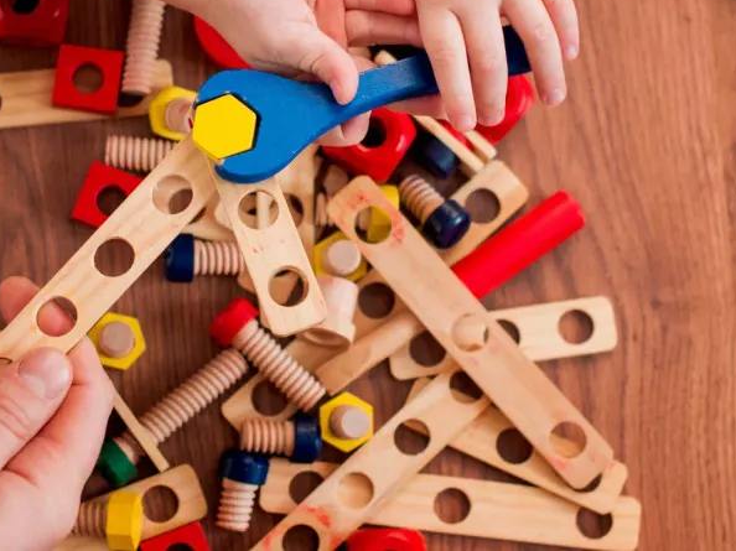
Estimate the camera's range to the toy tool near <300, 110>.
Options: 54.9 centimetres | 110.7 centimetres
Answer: 54.9 centimetres
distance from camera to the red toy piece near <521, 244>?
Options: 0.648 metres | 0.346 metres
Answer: 0.648 metres
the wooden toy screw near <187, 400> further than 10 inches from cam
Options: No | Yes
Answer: Yes
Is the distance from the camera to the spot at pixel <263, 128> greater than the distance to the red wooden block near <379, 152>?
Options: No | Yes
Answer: No
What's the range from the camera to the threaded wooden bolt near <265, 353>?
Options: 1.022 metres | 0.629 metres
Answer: 0.629 metres
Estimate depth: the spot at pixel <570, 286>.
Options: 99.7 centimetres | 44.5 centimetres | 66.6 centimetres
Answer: 66.6 centimetres
